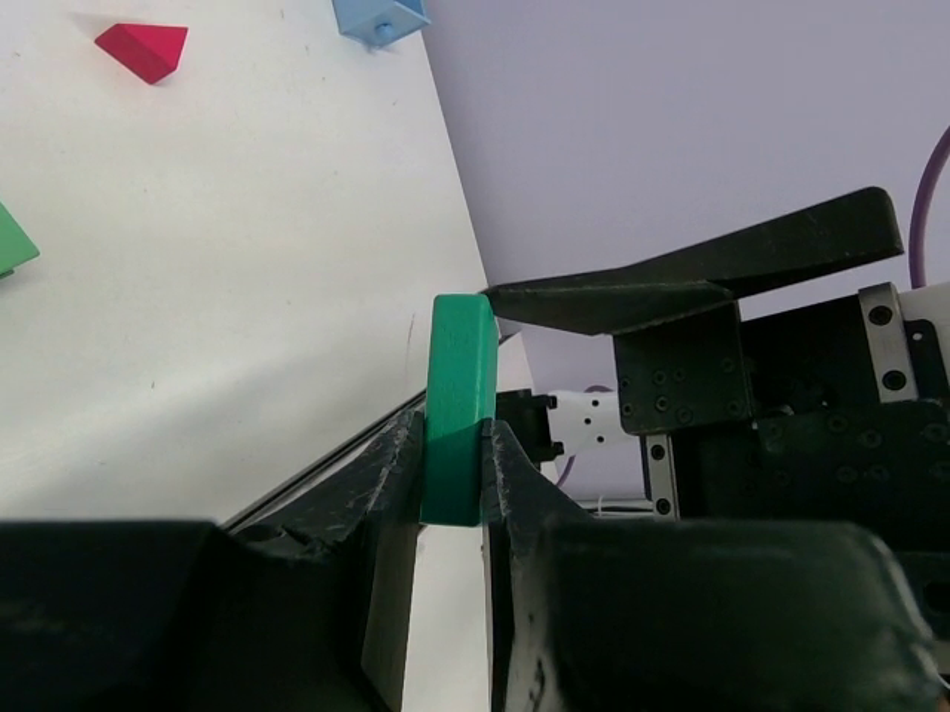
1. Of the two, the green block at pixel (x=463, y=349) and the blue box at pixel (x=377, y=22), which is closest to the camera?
the green block
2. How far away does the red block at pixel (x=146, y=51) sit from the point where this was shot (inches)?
approx. 15.3 inches
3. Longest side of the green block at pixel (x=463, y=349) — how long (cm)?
approx. 6.0 centimetres
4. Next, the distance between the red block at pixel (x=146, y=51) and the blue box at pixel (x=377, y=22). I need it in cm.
approx. 30.6 centimetres
